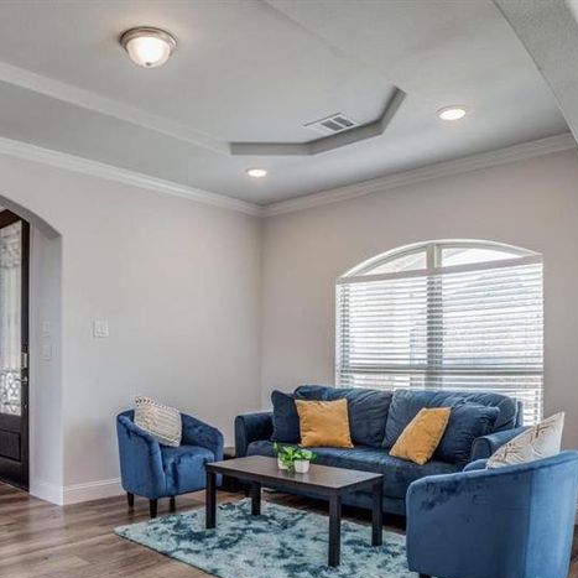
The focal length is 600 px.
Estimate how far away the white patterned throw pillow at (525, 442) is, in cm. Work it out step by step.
Edge pixels: (485, 465), (564, 426)
Actual size ≈ 43.0 cm
Apparent size = √((564 − 485)² + (465 − 426)²) = 88 px
Depth = focal length × actual size / apparent size = 600 × 43.0 / 88 = 293.2 cm
